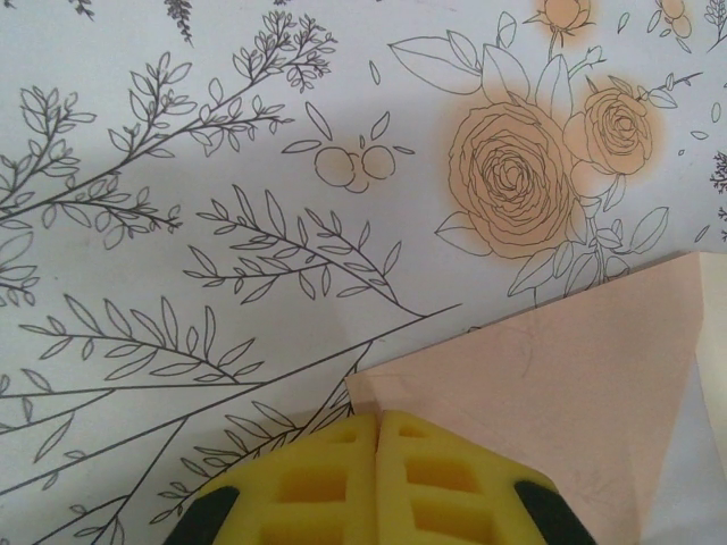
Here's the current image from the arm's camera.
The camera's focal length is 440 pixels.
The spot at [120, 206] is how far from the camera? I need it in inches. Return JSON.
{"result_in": 3}
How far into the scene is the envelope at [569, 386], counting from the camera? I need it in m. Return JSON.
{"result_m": 0.11}
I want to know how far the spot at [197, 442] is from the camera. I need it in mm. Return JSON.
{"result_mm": 85}
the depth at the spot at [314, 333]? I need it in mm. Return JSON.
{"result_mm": 94}
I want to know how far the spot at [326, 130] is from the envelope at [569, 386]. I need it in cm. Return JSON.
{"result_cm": 9}
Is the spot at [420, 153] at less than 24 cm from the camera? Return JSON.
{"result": true}
